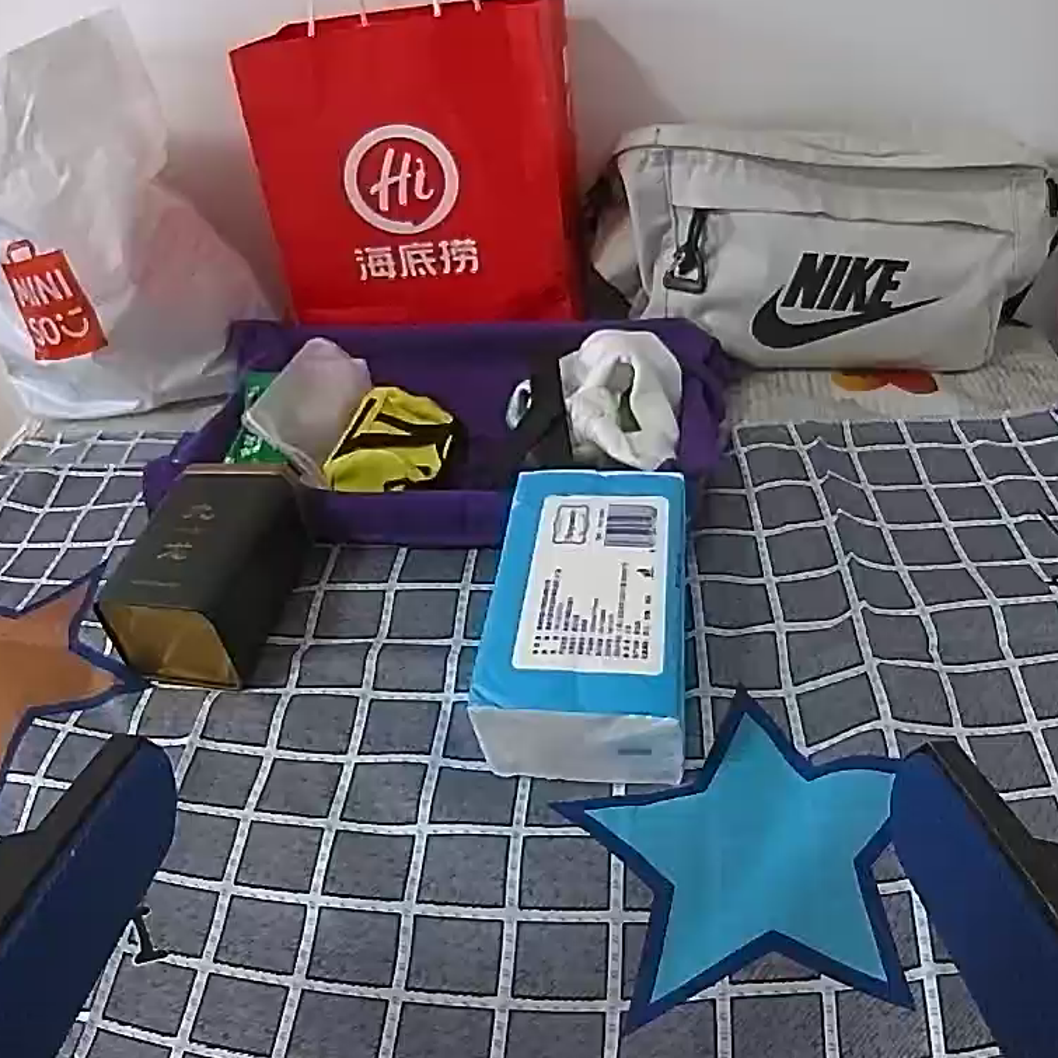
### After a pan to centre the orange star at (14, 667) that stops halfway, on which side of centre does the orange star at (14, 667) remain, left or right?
left

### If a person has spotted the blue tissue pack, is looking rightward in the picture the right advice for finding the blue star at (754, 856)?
yes

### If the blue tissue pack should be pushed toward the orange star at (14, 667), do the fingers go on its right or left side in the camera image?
right

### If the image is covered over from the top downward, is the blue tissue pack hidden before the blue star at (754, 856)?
yes

